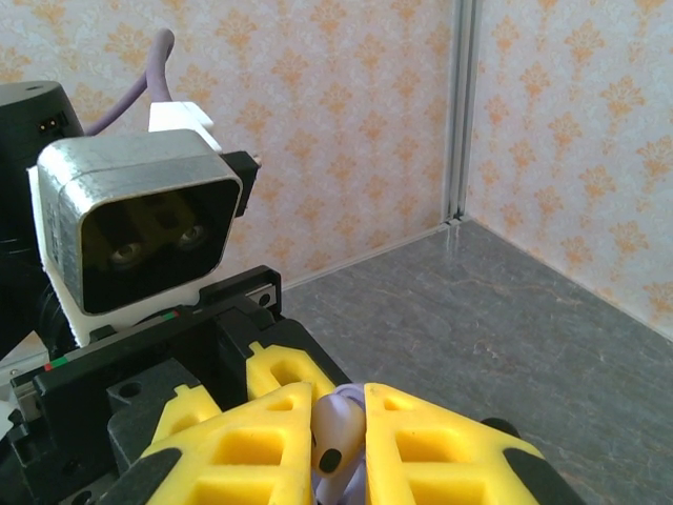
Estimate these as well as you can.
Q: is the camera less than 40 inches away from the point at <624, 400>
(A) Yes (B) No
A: (A) Yes
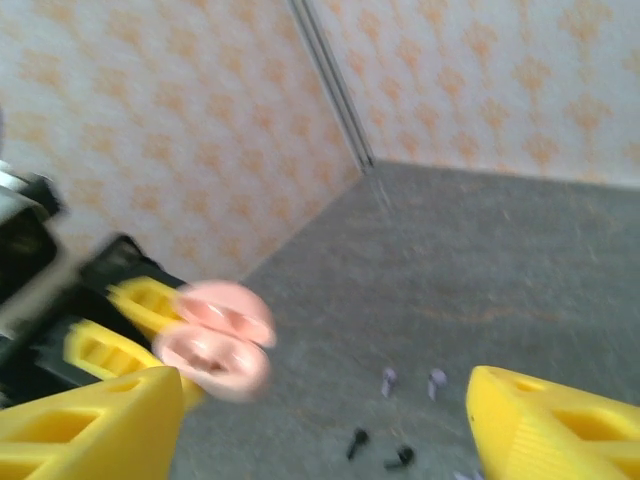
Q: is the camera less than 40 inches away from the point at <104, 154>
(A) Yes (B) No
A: (A) Yes
